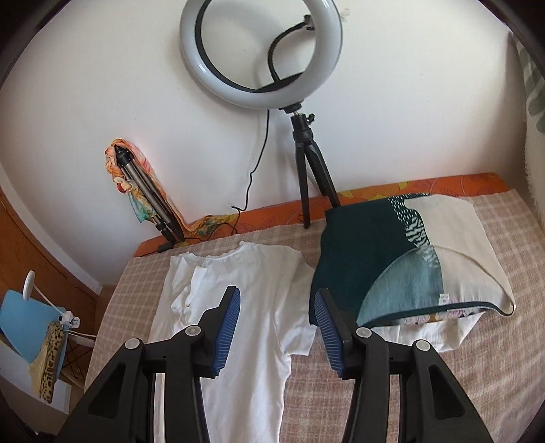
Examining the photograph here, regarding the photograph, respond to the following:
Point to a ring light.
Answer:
(191, 41)

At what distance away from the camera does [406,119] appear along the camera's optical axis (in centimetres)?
28.9

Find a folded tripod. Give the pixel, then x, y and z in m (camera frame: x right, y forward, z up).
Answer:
(146, 191), at (-0.311, 0.435, 0.109)

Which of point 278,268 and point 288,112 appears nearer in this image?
point 288,112

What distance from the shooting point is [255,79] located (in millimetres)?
281

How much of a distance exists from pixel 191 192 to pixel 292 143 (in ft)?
0.912

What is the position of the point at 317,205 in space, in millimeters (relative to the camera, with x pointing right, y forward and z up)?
(91, 437, 64)

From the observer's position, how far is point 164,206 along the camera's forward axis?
47.6 centimetres

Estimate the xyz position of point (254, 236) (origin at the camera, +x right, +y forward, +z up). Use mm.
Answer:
(-43, 440, 0)

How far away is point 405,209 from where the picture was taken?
265 mm

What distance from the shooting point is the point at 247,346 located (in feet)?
0.914

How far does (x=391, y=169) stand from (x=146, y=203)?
1.875ft

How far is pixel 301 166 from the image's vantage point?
0.330 metres

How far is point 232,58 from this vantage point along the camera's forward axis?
252 millimetres

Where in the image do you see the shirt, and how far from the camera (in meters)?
(259,279), 0.354 meters

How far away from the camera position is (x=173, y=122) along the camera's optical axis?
350mm

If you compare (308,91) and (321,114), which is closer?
(308,91)

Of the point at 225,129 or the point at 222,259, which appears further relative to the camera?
the point at 222,259

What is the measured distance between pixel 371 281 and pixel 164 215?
48.8 cm

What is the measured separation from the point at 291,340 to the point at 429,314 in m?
0.175
